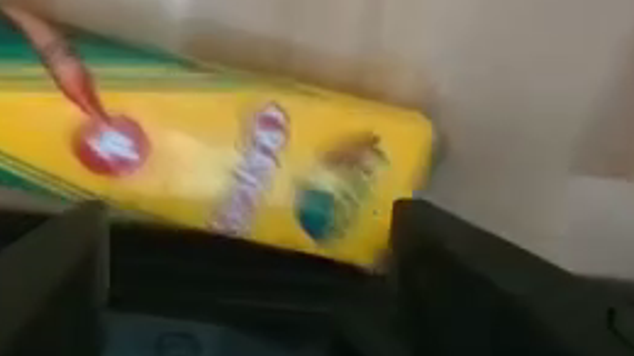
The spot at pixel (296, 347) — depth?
17.2 centimetres.
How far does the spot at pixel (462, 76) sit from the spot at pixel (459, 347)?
8.6 centimetres.
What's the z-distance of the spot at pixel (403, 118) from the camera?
16.3 centimetres.
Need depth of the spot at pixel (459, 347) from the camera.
9.3 centimetres.
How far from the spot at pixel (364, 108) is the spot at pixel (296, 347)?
5.3 centimetres.
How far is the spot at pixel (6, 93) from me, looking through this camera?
14.2 centimetres.
